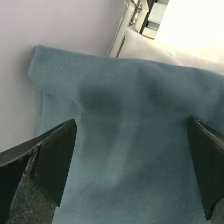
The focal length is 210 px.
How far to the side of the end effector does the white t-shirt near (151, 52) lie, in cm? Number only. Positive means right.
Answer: 2.0
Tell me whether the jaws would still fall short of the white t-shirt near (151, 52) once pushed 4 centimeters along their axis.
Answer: yes
